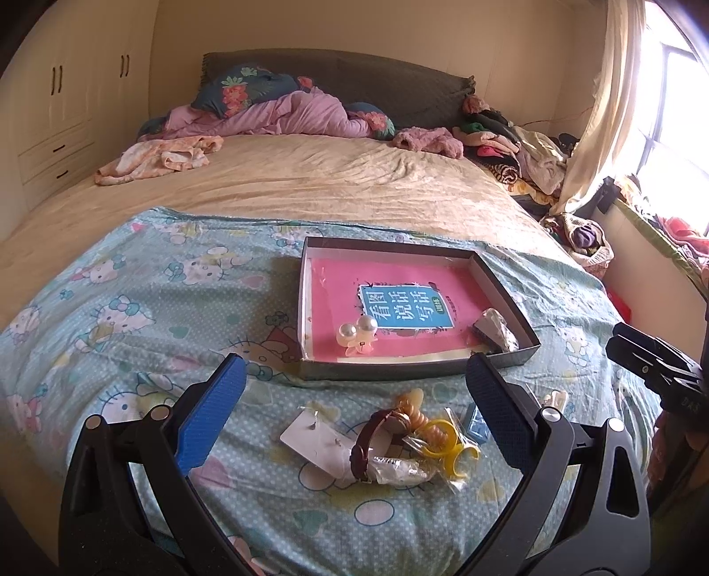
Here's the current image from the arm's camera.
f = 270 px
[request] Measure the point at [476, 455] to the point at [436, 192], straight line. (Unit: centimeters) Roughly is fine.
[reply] around 77 cm
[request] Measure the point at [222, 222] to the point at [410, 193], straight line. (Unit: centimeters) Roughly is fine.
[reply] around 53 cm
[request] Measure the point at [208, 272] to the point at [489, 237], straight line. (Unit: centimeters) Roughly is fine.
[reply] around 63 cm
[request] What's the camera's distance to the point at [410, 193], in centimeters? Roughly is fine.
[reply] around 76 cm
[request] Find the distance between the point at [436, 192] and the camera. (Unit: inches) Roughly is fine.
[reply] around 32 in
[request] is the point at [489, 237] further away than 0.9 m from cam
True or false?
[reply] false
